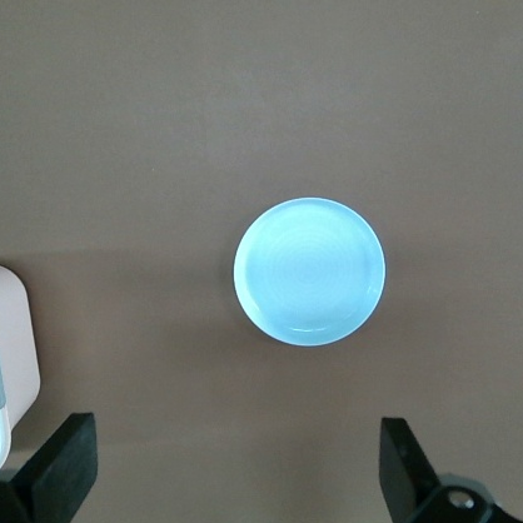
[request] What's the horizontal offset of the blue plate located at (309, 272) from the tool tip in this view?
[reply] Seen from the wrist camera, the blue plate is offset from the fingertips by 5.9 centimeters to the right.
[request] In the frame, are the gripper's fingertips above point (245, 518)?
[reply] Yes.
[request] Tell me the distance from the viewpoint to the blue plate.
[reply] Seen from the camera, the blue plate lies at a depth of 60.4 centimeters.
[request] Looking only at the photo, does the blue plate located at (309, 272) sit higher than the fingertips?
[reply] Yes.
